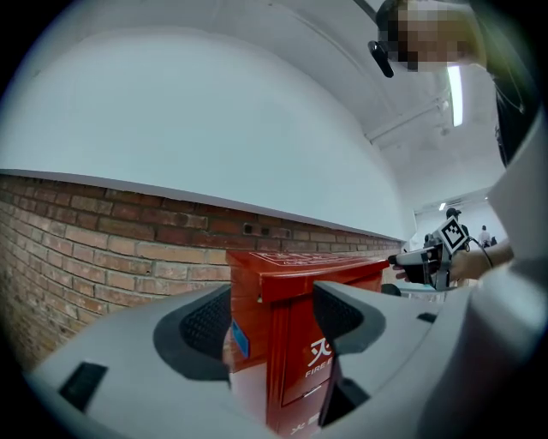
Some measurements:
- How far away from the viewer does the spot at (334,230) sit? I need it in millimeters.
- I'd say 802 millimeters.
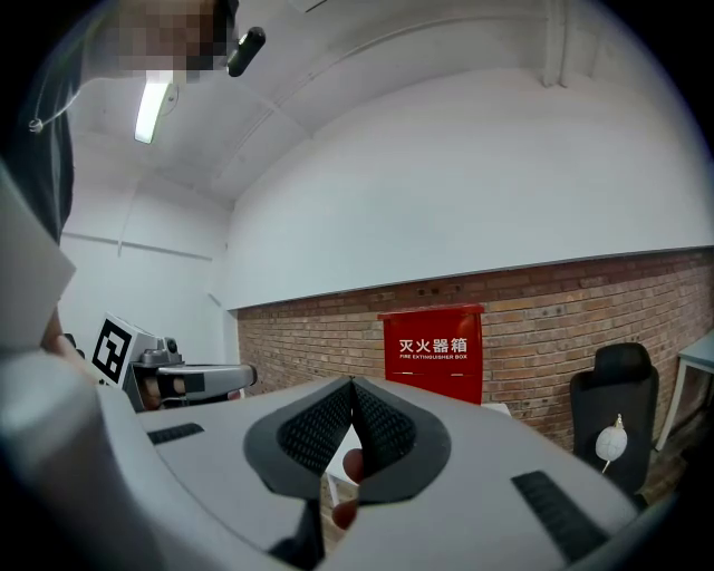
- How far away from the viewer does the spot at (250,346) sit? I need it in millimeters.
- I'd say 1774 millimeters.
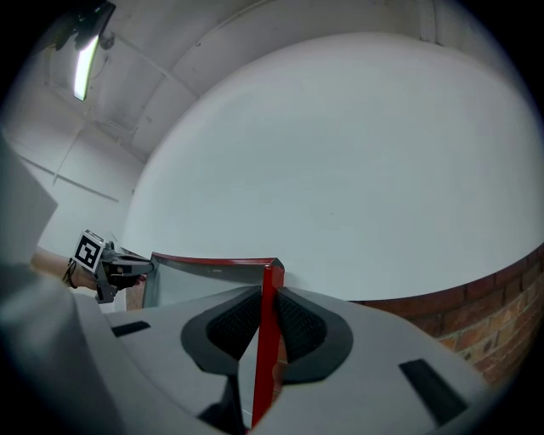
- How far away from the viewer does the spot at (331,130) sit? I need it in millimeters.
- I'd say 157 millimeters.
